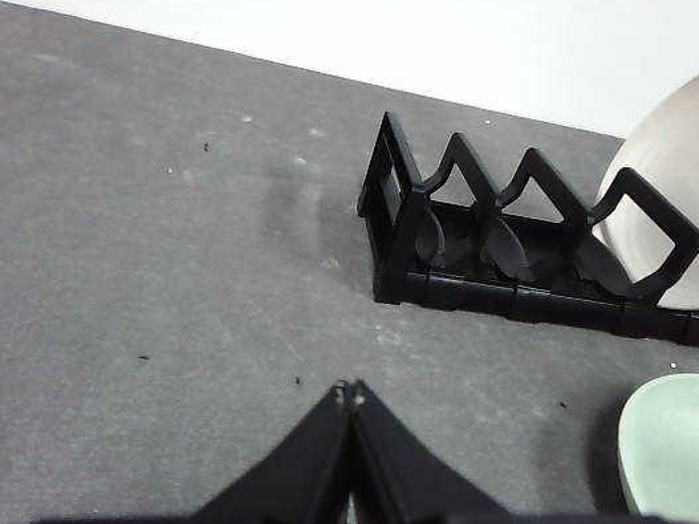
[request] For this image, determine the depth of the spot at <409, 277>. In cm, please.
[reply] From the look of it, the spot at <409, 277> is 36.4 centimeters from the camera.
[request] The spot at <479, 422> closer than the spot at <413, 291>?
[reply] Yep.
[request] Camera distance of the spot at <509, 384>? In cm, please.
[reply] Along the camera's viewing axis, the spot at <509, 384> is 33.1 centimeters out.
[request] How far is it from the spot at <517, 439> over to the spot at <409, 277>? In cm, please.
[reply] The vector from the spot at <517, 439> to the spot at <409, 277> has a length of 11.4 centimeters.
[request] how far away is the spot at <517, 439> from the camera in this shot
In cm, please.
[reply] Seen from the camera, the spot at <517, 439> lies at a depth of 29.7 centimeters.
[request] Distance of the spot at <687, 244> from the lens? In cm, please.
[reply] The distance from the camera to the spot at <687, 244> is 37.8 centimeters.
